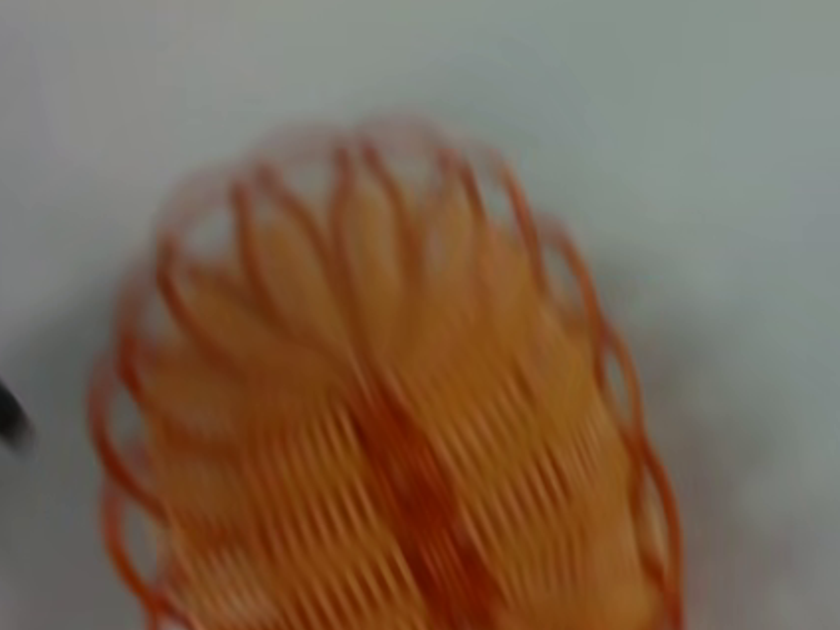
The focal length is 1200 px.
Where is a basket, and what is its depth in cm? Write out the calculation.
Pixel: (389, 468)
Endpoints: (120, 573), (640, 413)
Span in the image = √((640 − 120)² + (573 − 413)²) = 544 px
True span ≈ 14.3 cm
Distance from the camera = focal length × true span / span in the image = 1200 × 14.3 / 544 = 31.5 cm
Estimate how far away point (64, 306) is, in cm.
36.2
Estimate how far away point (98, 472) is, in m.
0.34
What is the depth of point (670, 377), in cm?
31.1
